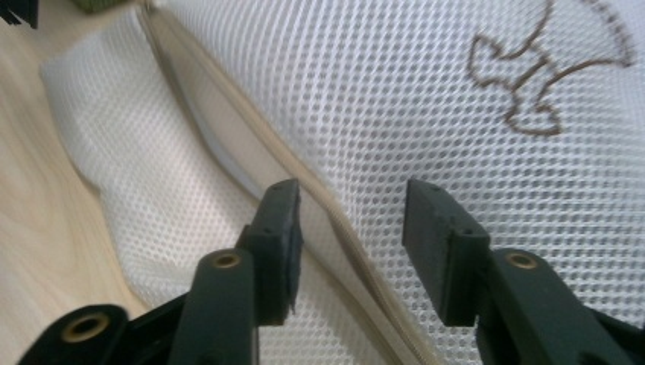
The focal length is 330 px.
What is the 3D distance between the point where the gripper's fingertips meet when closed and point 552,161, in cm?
7.8

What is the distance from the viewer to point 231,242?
178 millimetres

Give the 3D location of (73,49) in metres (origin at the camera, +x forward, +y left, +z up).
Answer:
(0.226, 0.171, 0.091)

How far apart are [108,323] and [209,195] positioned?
13.9 cm

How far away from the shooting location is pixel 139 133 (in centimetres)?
20.0

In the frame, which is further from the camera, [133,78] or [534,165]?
[133,78]

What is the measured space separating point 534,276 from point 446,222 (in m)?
0.020

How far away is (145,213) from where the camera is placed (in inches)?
7.19

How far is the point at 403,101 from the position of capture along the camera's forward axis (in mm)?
140

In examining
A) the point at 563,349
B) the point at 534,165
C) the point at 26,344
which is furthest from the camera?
the point at 26,344

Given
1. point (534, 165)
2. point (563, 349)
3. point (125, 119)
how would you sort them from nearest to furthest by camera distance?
point (563, 349) < point (534, 165) < point (125, 119)

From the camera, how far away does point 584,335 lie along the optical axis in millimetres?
50

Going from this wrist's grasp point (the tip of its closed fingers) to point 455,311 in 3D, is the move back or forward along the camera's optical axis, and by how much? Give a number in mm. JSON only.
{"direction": "back", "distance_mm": 37}

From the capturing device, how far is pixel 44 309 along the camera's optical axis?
161 millimetres

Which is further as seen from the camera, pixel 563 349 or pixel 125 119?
pixel 125 119

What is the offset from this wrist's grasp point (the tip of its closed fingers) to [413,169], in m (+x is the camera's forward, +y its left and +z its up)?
(0.012, -0.025, 0.011)

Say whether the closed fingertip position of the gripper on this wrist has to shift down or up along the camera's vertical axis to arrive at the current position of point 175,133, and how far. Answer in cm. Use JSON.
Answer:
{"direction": "up", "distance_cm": 3.7}

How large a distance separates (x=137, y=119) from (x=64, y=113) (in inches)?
1.71

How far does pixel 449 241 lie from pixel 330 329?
105mm

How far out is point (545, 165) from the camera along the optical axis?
0.120m

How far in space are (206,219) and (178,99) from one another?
0.276 ft

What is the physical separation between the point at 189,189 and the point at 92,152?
0.060 metres

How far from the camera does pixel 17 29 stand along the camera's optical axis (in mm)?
238

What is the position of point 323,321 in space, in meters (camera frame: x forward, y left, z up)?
(0.160, -0.001, -0.068)

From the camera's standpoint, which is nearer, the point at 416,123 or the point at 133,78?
the point at 416,123

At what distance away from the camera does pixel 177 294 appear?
0.539 ft

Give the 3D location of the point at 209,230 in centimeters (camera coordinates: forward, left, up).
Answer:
(18.1, 6.2, -2.7)
